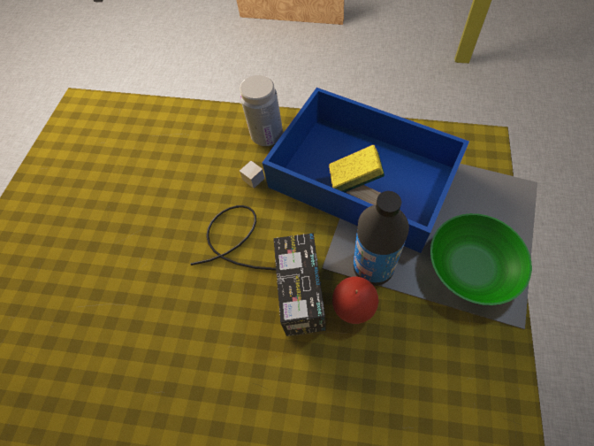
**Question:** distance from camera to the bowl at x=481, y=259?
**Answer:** 63.4 centimetres

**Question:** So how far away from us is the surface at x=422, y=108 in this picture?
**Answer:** 184.4 centimetres

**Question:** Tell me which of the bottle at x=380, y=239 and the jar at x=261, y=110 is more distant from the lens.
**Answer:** the jar

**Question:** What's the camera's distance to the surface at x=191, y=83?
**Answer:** 203.2 centimetres

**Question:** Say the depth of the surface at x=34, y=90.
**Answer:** 208.2 centimetres

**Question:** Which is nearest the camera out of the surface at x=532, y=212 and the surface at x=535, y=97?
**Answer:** the surface at x=532, y=212

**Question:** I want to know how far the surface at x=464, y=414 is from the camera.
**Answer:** 53.5 centimetres

